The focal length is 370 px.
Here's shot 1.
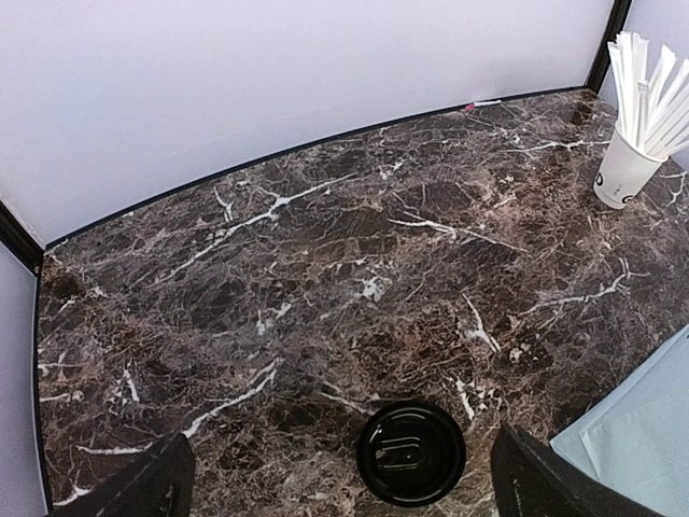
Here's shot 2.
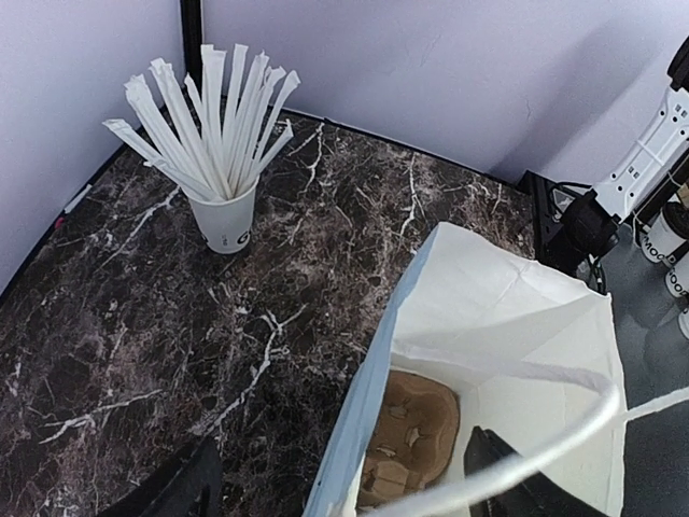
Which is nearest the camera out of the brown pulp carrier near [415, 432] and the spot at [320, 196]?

brown pulp carrier near [415, 432]

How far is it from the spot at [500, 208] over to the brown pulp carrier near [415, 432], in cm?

40.6

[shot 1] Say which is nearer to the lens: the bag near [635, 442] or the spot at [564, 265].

bag near [635, 442]

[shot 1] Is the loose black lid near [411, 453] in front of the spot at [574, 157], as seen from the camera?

yes

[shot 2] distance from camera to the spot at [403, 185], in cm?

57.7

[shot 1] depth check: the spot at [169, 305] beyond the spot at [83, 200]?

no

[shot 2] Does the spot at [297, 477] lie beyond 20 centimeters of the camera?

yes

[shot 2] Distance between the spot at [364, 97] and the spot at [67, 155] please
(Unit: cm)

53.8

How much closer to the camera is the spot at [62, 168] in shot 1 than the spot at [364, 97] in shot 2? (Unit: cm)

27.9

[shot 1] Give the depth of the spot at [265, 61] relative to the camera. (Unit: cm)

41.3

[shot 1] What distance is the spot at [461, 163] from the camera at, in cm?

48.3

